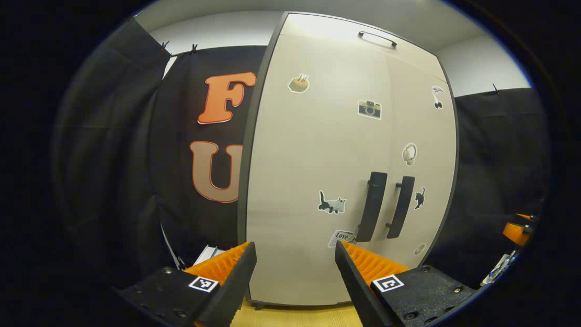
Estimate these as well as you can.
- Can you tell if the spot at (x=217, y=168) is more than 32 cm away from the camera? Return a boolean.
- True
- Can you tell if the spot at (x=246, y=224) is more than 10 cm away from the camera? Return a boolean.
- True
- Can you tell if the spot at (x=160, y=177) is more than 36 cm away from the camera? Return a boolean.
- True
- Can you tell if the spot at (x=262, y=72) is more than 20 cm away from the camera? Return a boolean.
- True
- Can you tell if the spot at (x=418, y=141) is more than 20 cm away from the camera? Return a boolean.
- True
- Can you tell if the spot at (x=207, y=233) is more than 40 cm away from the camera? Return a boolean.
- True
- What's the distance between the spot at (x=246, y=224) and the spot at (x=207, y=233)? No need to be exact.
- 62 cm
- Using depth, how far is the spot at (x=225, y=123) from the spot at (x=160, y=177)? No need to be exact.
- 46 cm
